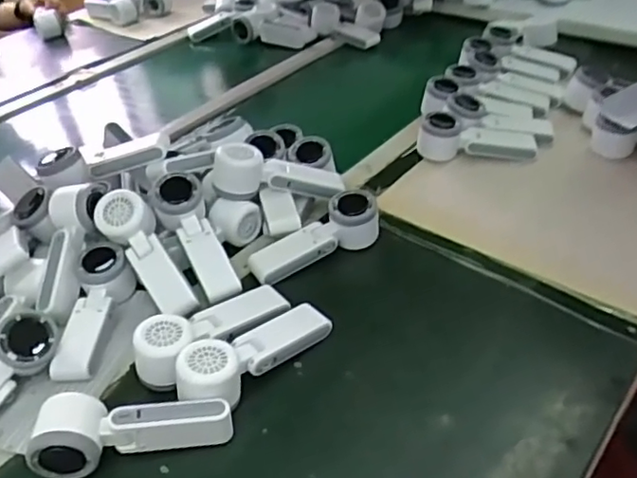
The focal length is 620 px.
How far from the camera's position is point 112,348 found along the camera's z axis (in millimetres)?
642

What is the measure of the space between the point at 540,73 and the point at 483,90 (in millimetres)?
121

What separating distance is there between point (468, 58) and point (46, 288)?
73.6 centimetres

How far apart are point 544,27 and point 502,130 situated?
36.0cm

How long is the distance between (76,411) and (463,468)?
0.33 meters

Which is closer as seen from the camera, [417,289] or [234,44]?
[417,289]

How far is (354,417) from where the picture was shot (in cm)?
57.1

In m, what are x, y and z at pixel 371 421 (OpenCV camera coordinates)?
(0.048, 0.168, 0.566)

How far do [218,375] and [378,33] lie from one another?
2.815 ft

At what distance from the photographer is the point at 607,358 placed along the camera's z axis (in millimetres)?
600

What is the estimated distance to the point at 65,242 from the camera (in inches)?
27.41

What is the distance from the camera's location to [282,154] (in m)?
0.80

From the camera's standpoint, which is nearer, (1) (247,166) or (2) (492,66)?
(1) (247,166)

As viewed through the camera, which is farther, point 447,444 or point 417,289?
point 417,289

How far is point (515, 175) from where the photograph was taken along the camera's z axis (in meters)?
1.02

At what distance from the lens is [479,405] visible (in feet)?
1.86

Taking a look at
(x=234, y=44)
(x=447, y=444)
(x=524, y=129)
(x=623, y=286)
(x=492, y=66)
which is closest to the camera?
(x=447, y=444)

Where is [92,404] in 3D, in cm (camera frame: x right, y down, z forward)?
(-19.9, 14.6, 54.3)

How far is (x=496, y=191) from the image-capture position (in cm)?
103.2

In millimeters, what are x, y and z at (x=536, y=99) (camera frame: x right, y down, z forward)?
(338, -217, 958)

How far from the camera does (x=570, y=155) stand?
92.6 cm

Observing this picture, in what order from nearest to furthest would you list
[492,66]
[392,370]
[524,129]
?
[392,370] → [524,129] → [492,66]

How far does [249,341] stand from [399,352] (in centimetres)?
15.7
